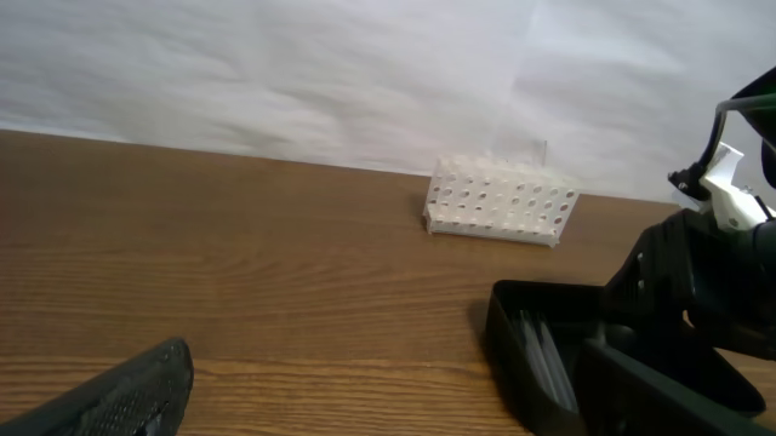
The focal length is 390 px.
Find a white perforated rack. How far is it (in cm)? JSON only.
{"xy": [494, 199], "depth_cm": 49.0}
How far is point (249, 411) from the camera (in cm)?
26.5
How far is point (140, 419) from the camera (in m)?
0.084
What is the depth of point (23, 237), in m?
0.374
